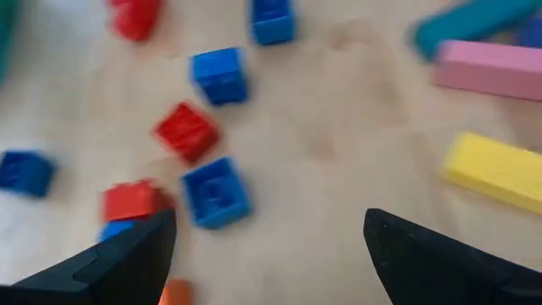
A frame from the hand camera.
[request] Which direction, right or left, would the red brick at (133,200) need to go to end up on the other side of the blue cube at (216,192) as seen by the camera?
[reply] right
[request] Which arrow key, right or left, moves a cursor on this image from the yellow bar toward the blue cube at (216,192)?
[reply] left
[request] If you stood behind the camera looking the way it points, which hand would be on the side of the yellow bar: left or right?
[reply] right
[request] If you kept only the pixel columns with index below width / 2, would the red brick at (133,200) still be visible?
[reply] yes
